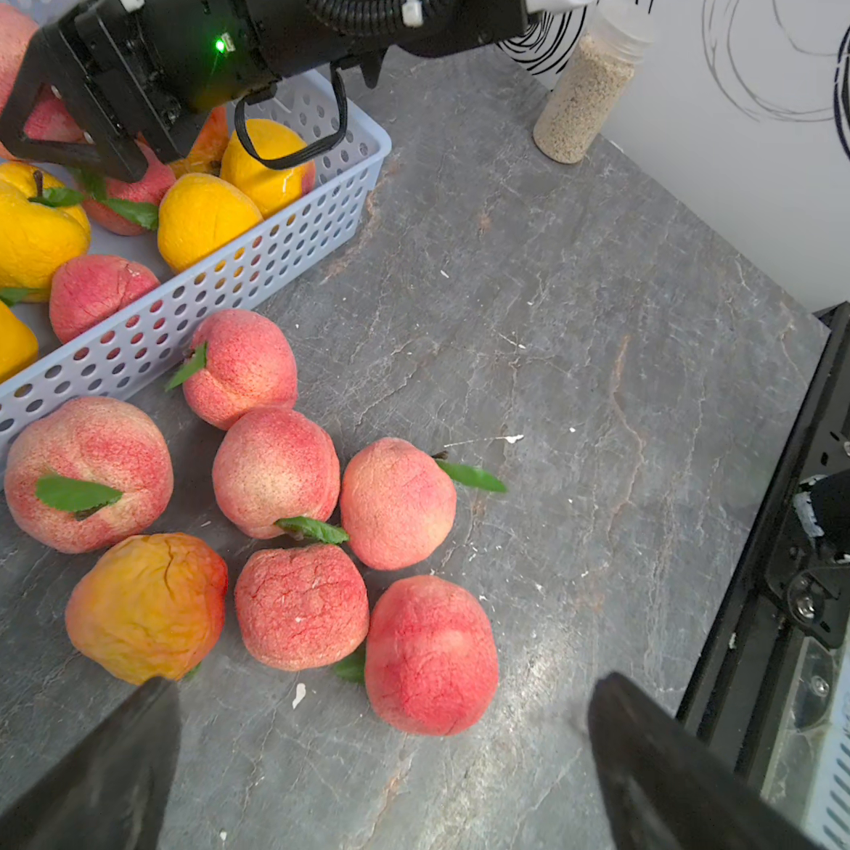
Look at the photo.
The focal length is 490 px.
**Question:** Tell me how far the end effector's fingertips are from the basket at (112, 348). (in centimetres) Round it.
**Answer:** 24

